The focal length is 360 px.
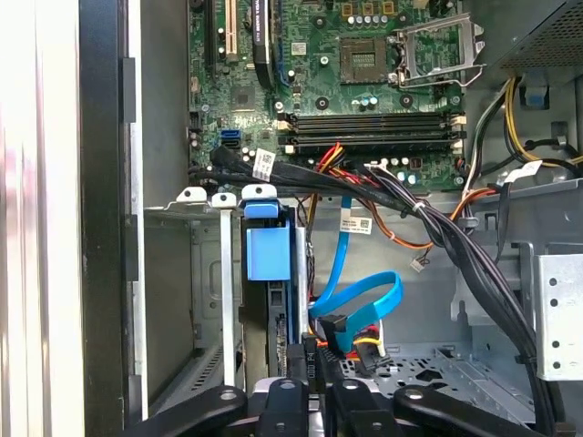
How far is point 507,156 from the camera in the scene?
32.5 cm

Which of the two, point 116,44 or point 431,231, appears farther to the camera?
point 431,231

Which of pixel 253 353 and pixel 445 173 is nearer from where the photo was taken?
pixel 253 353

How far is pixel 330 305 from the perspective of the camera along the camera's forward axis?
0.760ft

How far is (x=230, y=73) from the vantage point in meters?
0.325

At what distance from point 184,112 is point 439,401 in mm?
286

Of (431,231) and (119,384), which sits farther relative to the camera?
(431,231)

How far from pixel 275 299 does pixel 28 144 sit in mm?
316

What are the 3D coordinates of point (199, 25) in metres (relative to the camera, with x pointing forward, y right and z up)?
(0.327, -0.082, 0.179)

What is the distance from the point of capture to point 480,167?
1.025 ft

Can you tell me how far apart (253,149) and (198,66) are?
92 millimetres

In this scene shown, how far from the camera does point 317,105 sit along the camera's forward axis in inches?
12.67

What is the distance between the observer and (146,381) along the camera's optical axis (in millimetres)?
171

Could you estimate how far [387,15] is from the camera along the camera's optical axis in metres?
0.321

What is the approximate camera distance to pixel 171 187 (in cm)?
26.1

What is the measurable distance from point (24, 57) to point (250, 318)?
35.5 centimetres

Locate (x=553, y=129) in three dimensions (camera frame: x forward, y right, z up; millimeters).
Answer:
(325, 240, 85)

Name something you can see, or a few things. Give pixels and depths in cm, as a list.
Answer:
- disk [268, 256]: 18.0 cm
